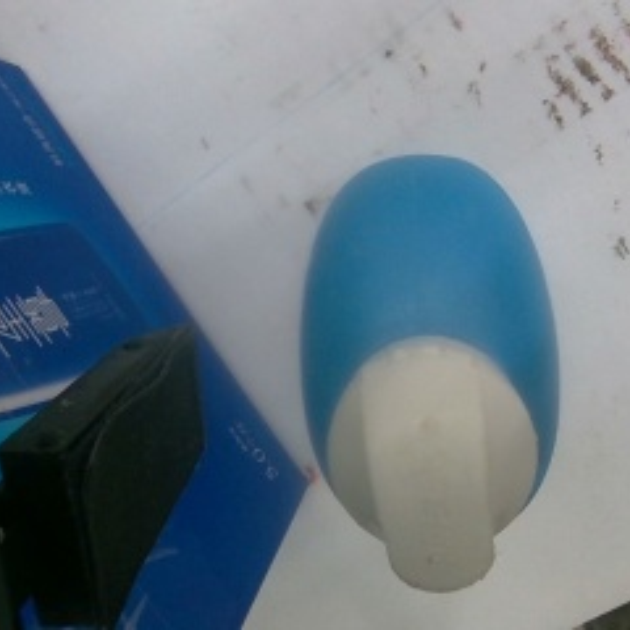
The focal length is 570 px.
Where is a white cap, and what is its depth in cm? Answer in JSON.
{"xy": [431, 450], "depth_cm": 8.1}
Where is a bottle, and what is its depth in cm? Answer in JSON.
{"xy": [429, 345], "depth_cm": 9.1}
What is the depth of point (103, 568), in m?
0.07
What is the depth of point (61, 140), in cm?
26.1
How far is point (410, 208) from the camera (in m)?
0.11
